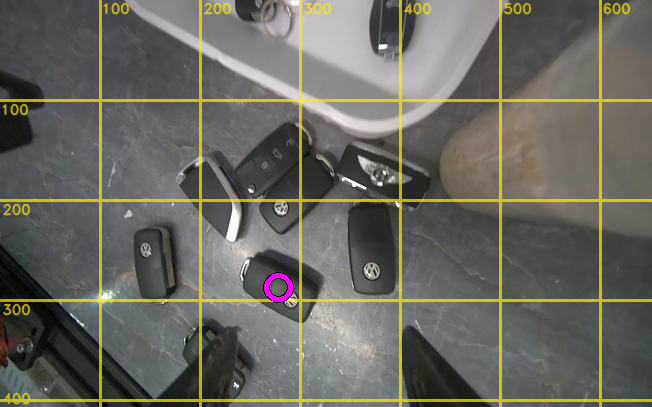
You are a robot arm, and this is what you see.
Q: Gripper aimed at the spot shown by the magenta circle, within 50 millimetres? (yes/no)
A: No.
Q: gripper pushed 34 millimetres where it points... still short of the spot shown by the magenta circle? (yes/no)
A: Yes.
